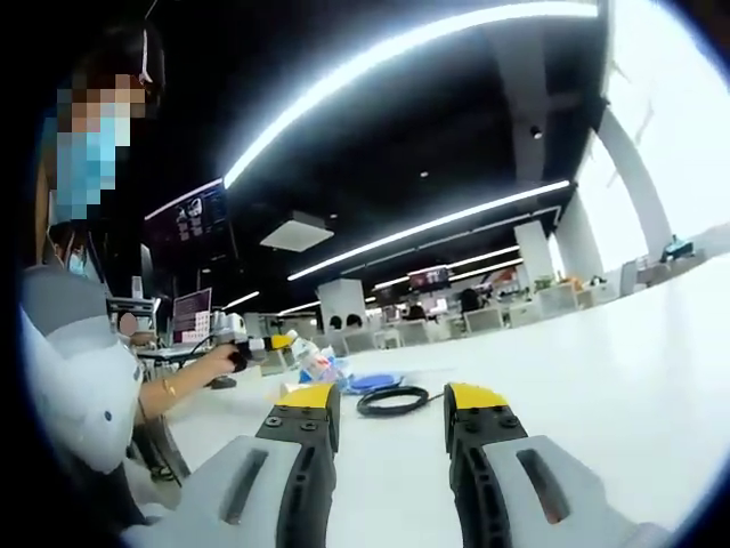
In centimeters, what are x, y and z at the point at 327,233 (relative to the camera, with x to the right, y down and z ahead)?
(-98.6, -76.7, 395.0)

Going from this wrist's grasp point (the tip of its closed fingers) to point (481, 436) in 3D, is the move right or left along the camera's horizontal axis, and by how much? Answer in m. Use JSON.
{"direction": "right", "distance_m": 0.020}

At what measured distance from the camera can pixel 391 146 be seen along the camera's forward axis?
2682 mm

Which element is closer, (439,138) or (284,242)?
(439,138)

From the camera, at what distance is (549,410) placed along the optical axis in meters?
0.218

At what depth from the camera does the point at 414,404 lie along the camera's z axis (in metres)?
0.354

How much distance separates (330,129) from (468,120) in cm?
160.6

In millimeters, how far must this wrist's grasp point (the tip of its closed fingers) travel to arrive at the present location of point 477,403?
50

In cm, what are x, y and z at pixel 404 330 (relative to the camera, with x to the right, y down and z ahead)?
(21.6, 63.0, 295.0)

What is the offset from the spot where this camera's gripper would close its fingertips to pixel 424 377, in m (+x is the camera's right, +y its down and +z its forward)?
(0.084, 0.189, 0.440)

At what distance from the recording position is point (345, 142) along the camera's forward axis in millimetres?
2463

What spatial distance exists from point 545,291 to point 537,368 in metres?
2.634

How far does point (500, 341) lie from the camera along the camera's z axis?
81.9cm

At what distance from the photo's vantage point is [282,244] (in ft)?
13.059

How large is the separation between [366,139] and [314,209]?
1.526 meters

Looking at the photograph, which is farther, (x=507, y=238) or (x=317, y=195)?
(x=507, y=238)

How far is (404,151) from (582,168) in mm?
3248

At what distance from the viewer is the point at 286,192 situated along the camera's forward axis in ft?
10.058

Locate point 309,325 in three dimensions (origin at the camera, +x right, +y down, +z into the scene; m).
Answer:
(-1.714, 1.037, 5.157)

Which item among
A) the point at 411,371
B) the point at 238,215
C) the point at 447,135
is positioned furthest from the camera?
the point at 238,215

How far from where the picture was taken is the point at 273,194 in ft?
9.928

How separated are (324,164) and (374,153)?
64.8 centimetres

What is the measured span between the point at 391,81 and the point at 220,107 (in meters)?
1.655

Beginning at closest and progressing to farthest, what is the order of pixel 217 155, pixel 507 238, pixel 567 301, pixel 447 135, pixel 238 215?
1. pixel 217 155
2. pixel 567 301
3. pixel 447 135
4. pixel 238 215
5. pixel 507 238

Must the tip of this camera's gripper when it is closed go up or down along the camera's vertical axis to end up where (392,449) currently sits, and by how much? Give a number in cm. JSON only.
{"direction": "down", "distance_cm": 14.4}

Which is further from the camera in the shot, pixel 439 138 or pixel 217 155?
pixel 439 138

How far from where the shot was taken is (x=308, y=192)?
318.4 centimetres
